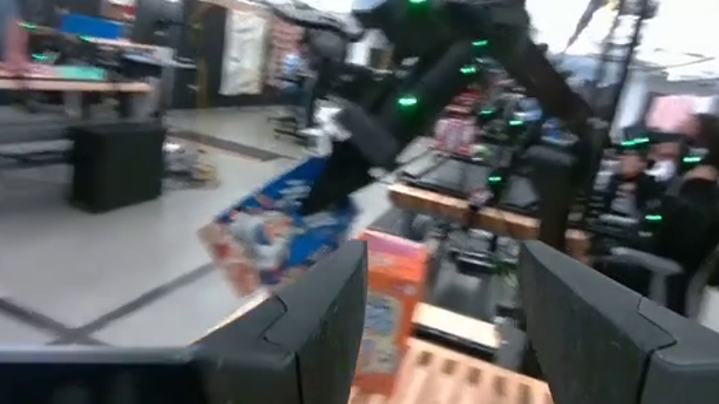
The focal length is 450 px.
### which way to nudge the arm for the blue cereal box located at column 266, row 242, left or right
Left

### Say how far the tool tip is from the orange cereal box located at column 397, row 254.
Around 32.0 cm

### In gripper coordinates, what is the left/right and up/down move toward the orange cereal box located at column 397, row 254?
Left 2.1 cm; down 15.3 cm

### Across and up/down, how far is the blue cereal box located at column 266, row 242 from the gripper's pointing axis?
Left 13.8 cm; down 12.8 cm

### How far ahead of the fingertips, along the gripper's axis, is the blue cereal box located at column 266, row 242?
Around 25.7 cm

